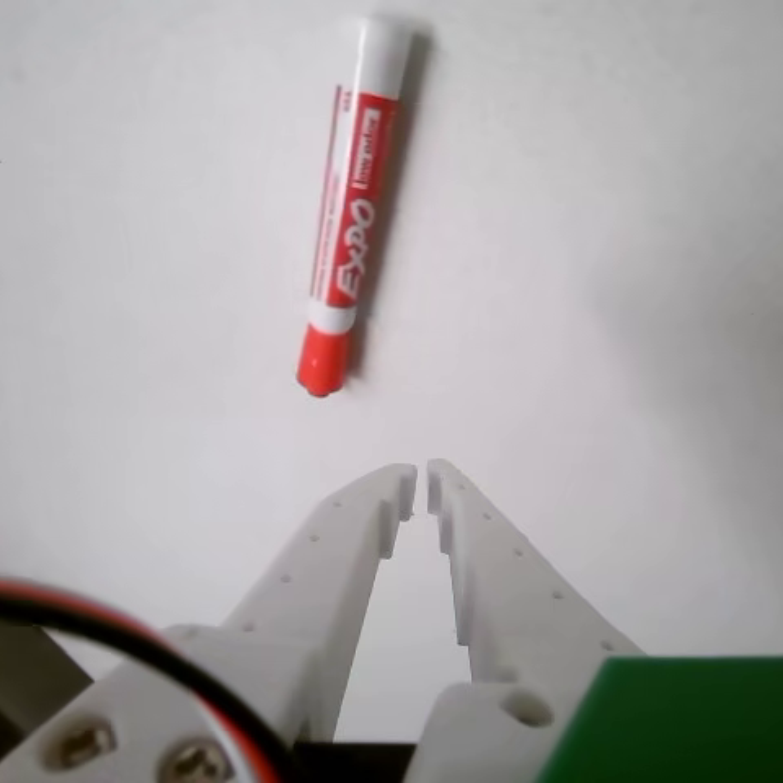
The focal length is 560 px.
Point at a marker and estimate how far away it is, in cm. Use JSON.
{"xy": [362, 98], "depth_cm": 14.4}
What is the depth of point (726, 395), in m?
0.169
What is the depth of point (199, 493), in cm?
26.4
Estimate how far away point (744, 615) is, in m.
0.203
